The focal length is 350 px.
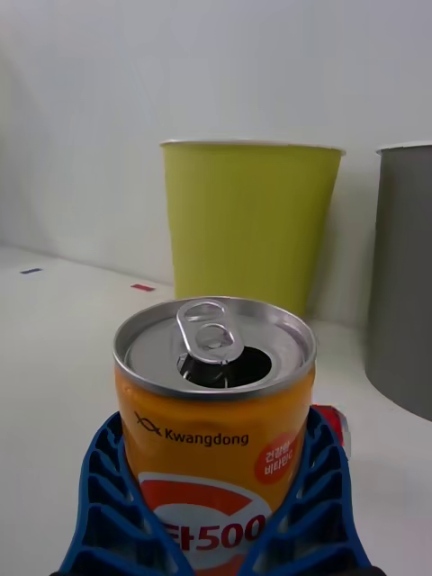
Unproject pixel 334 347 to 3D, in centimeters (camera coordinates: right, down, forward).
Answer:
(14.8, 7.3, 43.7)

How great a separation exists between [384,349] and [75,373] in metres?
0.307

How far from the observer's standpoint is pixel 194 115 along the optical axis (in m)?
0.526

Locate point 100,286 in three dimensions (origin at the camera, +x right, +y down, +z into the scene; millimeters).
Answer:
(-204, -4, 630)

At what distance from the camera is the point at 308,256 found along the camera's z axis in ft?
1.227

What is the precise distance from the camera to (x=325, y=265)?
0.491 meters

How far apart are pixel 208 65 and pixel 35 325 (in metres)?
0.430

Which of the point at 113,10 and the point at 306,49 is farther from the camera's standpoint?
the point at 113,10

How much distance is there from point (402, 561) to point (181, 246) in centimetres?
30.8

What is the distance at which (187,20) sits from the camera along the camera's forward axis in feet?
1.612

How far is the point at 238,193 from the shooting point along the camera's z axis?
32.3cm

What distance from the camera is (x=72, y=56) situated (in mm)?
622

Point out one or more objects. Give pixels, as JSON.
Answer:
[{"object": "can", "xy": [215, 405]}]

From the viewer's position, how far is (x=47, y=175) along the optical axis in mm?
751

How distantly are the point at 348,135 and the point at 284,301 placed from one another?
22.2 cm

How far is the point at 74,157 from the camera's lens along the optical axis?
692 mm

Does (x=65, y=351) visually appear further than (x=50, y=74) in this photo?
No
